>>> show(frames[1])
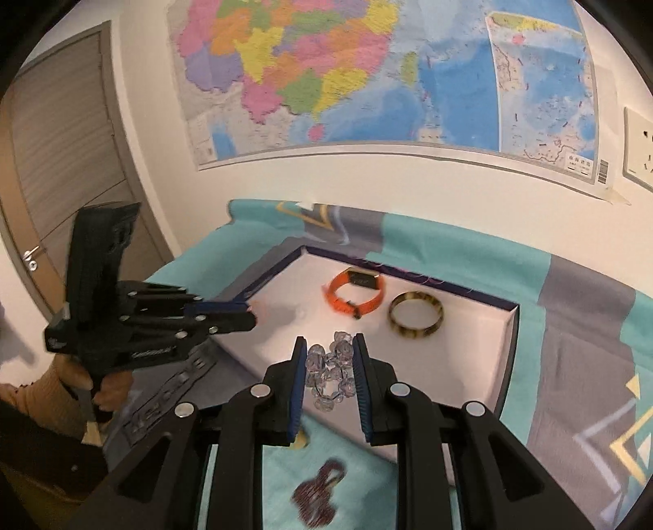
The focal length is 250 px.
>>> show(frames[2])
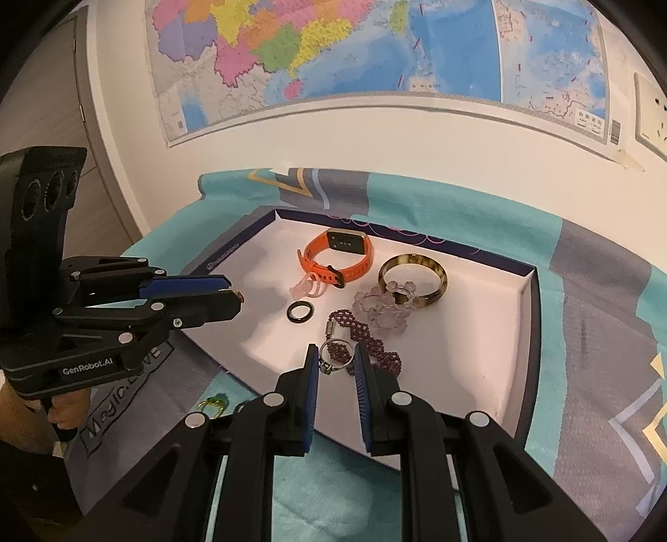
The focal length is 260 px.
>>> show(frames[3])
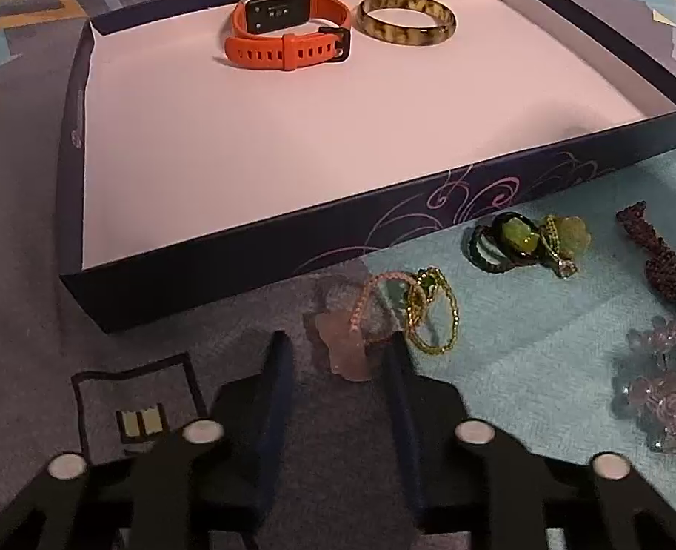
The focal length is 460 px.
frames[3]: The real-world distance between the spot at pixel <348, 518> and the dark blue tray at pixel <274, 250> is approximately 7.6 centimeters.
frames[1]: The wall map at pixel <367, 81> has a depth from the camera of 25.3 centimeters.
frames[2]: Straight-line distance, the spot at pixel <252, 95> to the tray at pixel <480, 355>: 47.1 centimeters.
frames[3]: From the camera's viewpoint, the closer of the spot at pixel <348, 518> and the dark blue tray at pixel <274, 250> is the spot at pixel <348, 518>.
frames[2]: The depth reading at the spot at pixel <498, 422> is 12.2 centimeters.
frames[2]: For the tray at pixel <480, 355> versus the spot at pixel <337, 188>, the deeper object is the spot at pixel <337, 188>.
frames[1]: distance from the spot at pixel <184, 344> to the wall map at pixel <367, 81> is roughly 36.2 centimeters
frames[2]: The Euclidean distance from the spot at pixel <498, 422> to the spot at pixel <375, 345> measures 10.4 centimeters.
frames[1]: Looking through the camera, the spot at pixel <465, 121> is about 21.8 centimeters away.
